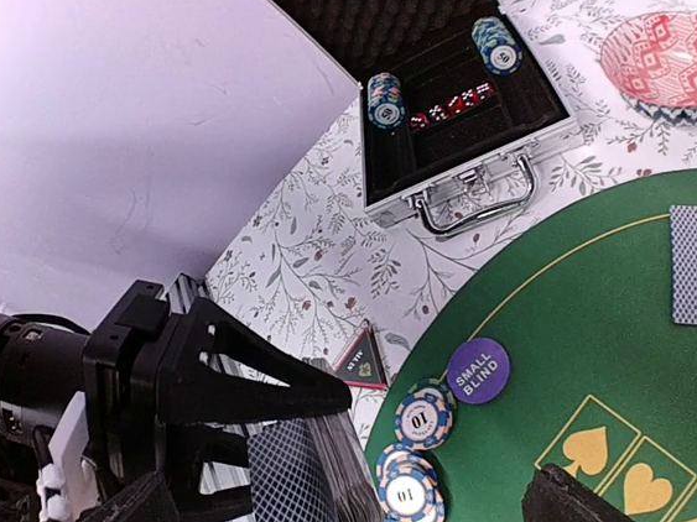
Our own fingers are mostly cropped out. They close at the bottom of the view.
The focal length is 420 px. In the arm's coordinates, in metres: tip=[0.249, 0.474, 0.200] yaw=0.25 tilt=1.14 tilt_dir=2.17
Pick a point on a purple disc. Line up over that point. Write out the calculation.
Purple disc: at (479, 370)
Going straight down, the gripper lands at: (536, 498)
Offset right in the image ≈ -0.024 m
Offset up in the image ≈ 0.093 m
Image right, in the arm's axes = (cos(yaw), sin(yaw)) = (cos(0.25), sin(0.25)) = (0.969, 0.247)
Image up, in the arm's axes = (-sin(yaw), cos(yaw)) = (-0.247, 0.969)
Move = offset right × image right + offset up × image up = -0.024 × (0.969, 0.247) + 0.093 × (-0.247, 0.969) = (-0.046, 0.084) m
Goal = tip + move = (0.249, 0.474) + (-0.046, 0.084) = (0.203, 0.558) m
Length of the move = √((-0.046)² + 0.084²) = 0.096 m
Lined up before the move (within 0.02 m)? 0.096 ≥ 0.02, so no
